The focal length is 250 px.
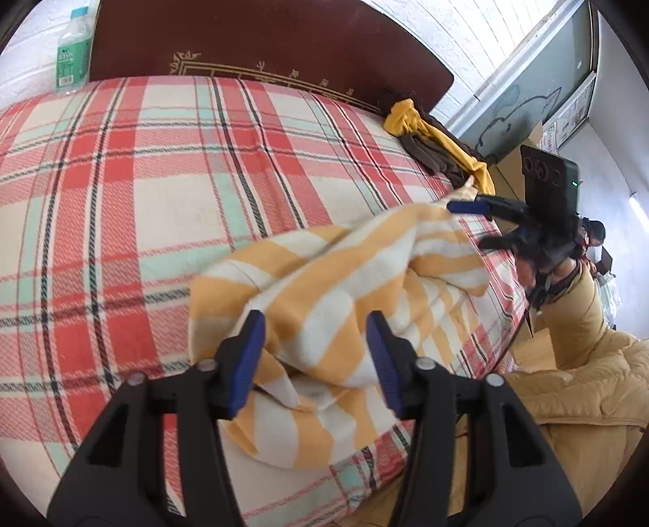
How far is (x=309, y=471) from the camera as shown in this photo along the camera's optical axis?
129 mm

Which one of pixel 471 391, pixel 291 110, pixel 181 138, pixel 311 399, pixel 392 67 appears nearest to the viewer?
pixel 471 391

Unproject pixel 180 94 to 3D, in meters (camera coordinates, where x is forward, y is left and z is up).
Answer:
(0.261, 0.193, 0.232)

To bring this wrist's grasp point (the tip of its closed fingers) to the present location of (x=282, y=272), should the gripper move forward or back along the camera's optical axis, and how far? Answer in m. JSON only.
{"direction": "forward", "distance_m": 0.050}

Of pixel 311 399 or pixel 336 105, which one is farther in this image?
pixel 336 105

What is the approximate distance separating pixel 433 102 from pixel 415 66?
172mm

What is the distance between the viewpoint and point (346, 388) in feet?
0.548

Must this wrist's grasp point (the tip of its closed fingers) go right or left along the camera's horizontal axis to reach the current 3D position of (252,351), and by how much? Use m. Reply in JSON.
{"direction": "left", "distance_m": 0.025}

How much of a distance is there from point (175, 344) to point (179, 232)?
0.296 feet

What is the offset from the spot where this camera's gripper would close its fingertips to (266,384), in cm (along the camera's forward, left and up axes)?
(0.6, 3.0, -4.3)

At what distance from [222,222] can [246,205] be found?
3.3cm

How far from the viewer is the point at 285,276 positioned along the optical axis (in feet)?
0.587

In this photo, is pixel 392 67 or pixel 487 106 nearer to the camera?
pixel 392 67

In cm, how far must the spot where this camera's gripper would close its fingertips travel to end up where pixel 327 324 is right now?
3.3

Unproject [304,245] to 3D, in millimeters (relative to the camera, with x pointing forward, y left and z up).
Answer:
(201, 9, 9)

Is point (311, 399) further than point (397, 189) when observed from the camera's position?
No

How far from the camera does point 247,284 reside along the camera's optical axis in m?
0.160

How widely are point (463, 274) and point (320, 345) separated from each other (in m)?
0.228

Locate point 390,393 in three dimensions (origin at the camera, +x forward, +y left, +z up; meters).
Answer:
(0.074, -0.026, -0.047)

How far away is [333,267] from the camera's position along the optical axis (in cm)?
17.9

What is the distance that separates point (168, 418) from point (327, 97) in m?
0.577

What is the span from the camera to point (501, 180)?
40.74 inches

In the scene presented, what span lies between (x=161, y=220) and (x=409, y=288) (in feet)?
0.839

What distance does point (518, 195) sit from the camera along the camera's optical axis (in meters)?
0.966

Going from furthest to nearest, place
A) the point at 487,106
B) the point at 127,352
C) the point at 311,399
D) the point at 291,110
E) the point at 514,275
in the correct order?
1. the point at 487,106
2. the point at 514,275
3. the point at 291,110
4. the point at 311,399
5. the point at 127,352

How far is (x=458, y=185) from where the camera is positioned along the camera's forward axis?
56.8 cm

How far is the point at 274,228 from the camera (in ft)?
0.744
